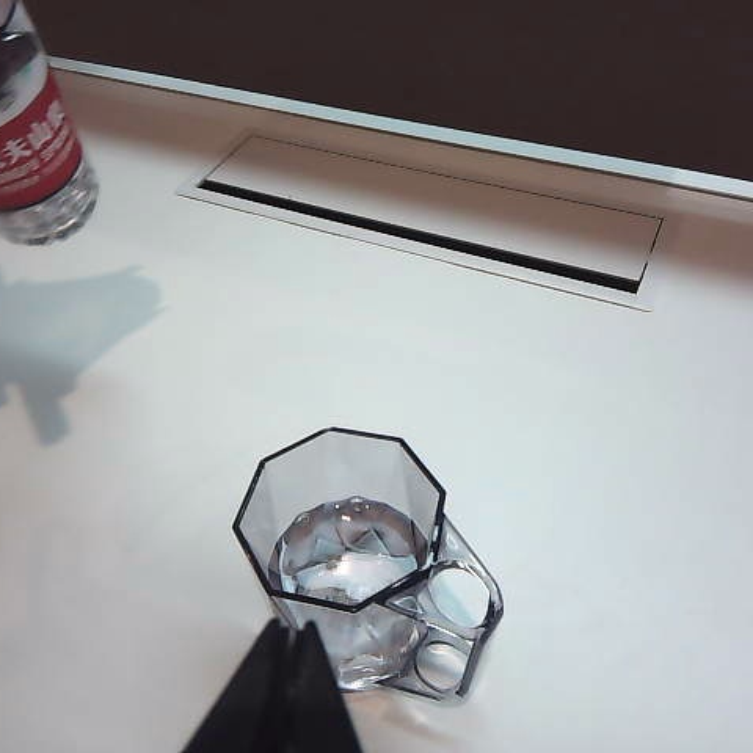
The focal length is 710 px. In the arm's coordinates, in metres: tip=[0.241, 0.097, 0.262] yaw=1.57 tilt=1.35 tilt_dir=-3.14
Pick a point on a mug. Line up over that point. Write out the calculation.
Mug: at (350, 545)
Spot straight below the gripper: below the picture
Error right in the picture: about -0.005 m
Error up in the picture: about 0.150 m
Picture right, in the arm's axes = (cos(yaw), sin(yaw)) = (cos(1.57), sin(1.57)) = (0.001, 1.000)
Picture up, in the arm's axes = (-sin(yaw), cos(yaw)) = (-1.000, 0.001)
Move = error right * picture right + error up * picture up = -0.005 * (0.001, 1.000) + 0.150 * (-1.000, 0.001) = (-0.150, -0.005) m
New position = tip + move = (0.241, 0.097) + (-0.150, -0.005) = (0.091, 0.092) m
Distance to move = sqrt((-0.150)^2 + (-0.005)^2) = 0.150 m
Lined up to begin with (within 0.02 m)? 0.150 >= 0.02, so no
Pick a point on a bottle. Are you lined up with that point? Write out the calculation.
Bottle: at (16, 160)
Spot straight below the gripper: below the picture
Error right in the picture: about -0.159 m
Error up in the picture: about 0.265 m
Picture right, in the arm's axes = (cos(yaw), sin(yaw)) = (cos(1.57), sin(1.57)) = (0.001, 1.000)
Picture up, in the arm's axes = (-sin(yaw), cos(yaw)) = (-1.000, 0.001)
Move = error right * picture right + error up * picture up = -0.159 * (0.001, 1.000) + 0.265 * (-1.000, 0.001) = (-0.265, -0.159) m
New position = tip + move = (0.241, 0.097) + (-0.265, -0.159) = (-0.024, -0.062) m
Distance to move = sqrt((-0.265)^2 + (-0.159)^2) = 0.309 m
Lined up (within 0.02 m)? 0.309 >= 0.02, so no
